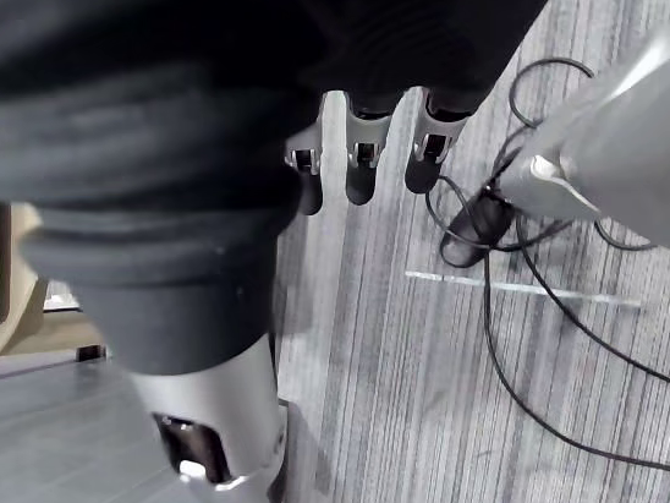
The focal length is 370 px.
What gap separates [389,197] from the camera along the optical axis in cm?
62.9

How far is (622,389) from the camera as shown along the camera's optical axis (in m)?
0.490

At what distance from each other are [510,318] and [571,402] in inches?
5.44

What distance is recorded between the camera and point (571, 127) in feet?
0.672

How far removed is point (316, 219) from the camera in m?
0.687

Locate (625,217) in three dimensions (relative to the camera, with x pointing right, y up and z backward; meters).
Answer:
(0.126, 0.015, -0.155)

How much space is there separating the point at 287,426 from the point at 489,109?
2.149 feet

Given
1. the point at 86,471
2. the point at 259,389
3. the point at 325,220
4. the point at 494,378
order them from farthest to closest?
the point at 325,220, the point at 494,378, the point at 86,471, the point at 259,389

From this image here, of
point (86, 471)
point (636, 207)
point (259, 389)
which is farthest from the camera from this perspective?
point (86, 471)

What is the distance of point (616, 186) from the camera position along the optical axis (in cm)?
14.3

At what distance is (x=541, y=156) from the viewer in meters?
0.238

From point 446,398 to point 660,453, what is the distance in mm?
282

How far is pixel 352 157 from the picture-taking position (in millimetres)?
159

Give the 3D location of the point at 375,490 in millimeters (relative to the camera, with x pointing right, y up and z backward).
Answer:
(71, -407, -628)

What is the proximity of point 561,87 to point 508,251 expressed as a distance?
0.809ft

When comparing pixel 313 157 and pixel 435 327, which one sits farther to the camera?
pixel 435 327

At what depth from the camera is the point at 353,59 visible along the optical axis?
6.5 cm

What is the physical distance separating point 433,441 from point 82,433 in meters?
0.529

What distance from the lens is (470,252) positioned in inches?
22.49

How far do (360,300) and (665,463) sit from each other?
476 mm

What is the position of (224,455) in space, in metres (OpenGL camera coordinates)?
(-0.020, -0.037, -0.068)

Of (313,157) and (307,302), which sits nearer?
(313,157)

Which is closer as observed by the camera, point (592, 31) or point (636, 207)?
point (636, 207)
